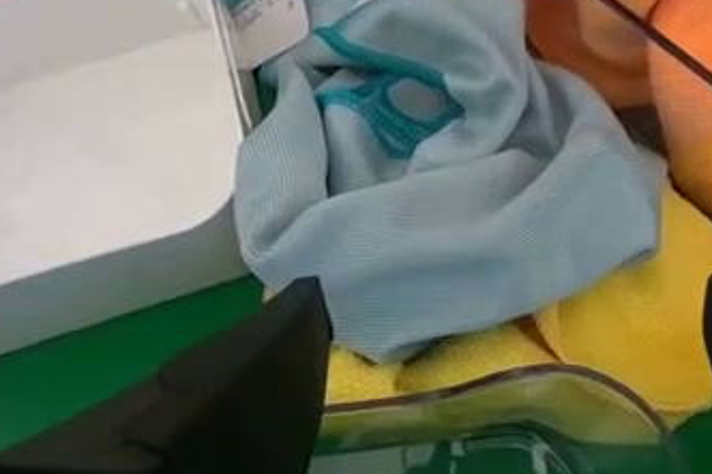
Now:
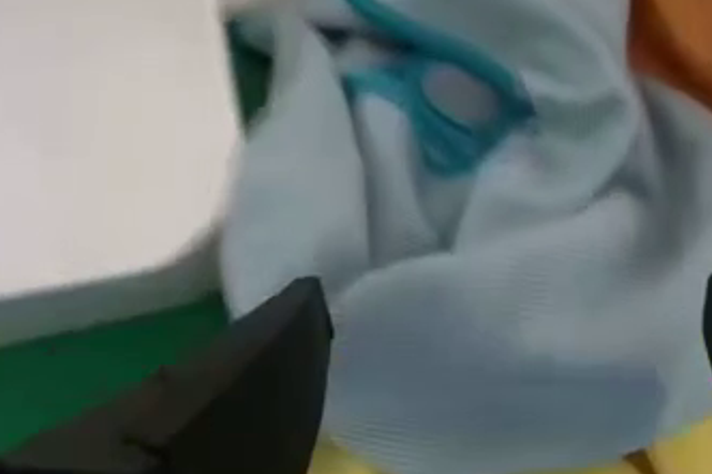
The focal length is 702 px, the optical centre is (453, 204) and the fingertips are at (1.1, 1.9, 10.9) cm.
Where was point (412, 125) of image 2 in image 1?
[368, 122]
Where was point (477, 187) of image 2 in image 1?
[413, 158]
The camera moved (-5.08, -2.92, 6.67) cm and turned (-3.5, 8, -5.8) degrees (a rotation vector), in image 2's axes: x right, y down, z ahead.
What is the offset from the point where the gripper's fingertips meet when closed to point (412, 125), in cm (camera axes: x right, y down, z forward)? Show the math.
Match in image 1: (368, 122)
Lens distortion: small
Corrected for the turn = (368, 122) rotated by (3.5, -8, 5.8) degrees = (276, 62)
Parallax in x = 276 - 412 = -136 px
Pixels from centre = 276 - 453 = -177 px
Depth = (focal length * move right - pixels from centre * move ahead) / parallax = (702 * (-5.08) - (-177) * 6.67) / (-136) = (-3566.16 - (-1180.59)) / (-136) = -2385.57 / (-136) = 17.5 cm
Right of the camera = (x - centre x) * depth / focal length = (412 - 453) * 17.5 / 702 = -1.0 cm
Down from the camera = (y - centre y) * depth / focal length = (125 - 204) * 17.5 / 702 = -2.0 cm
From the fingertips = (right, down, depth) - fingertips = (-1.0, -2.0, 17.5) - (1.1, 1.9, 10.9) = (-2.1, -3.9, 6.6) cm
Between the fingers? no
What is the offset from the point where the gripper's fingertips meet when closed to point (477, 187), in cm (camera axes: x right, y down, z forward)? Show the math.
Match in image 1: (413, 158)
Lens distortion: small
Corrected for the turn = (413, 158) rotated by (3.5, -8, 5.8) degrees = (320, 105)
Parallax in x = 320 - 477 = -157 px
Pixels from centre = 320 - 453 = -133 px
Depth = (focal length * move right - pixels from centre * move ahead) / parallax = (702 * (-5.08) - (-133) * 6.67) / (-157) = (-3566.16 - (-887.11)) / (-157) = -2679.05 / (-157) = 17.1 cm
Right of the camera = (x - centre x) * depth / focal length = (477 - 453) * 17.1 / 702 = 0.6 cm
Down from the camera = (y - centre y) * depth / focal length = (187 - 204) * 17.1 / 702 = -0.4 cm
From the fingertips = (right, down, depth) - fingertips = (0.6, -0.4, 17.1) - (1.1, 1.9, 10.9) = (-0.5, -2.3, 6.2) cm
Between the fingers? no
